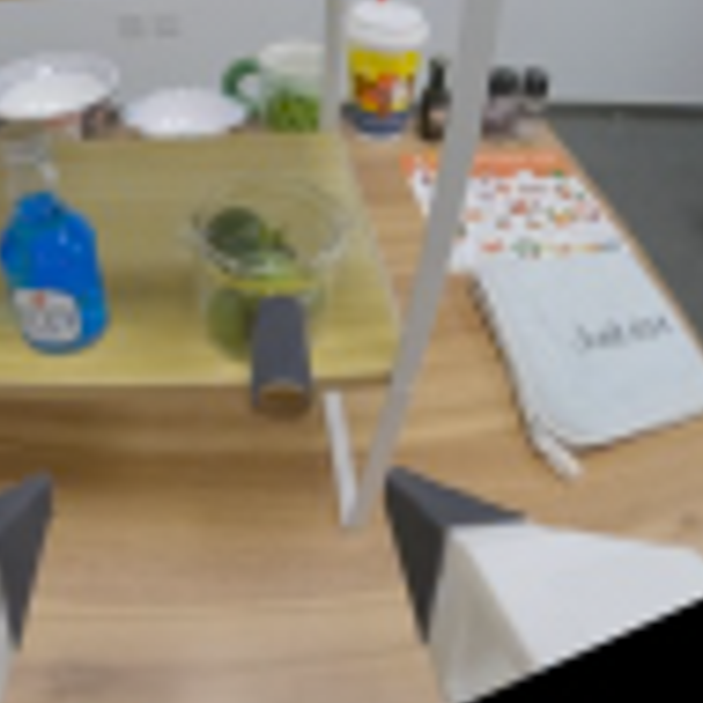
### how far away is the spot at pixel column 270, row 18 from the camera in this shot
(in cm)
About 184.4 cm.

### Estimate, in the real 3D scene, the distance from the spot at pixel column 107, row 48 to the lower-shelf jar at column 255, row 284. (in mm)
They're about 1967 mm apart.

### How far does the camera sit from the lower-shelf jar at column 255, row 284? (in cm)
It's roughly 23.1 cm from the lens.

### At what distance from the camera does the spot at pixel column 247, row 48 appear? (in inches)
Approximately 75.1 in.

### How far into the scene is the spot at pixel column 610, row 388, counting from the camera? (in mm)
Maybe 463 mm.

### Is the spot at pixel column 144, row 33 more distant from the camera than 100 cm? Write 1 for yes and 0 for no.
1

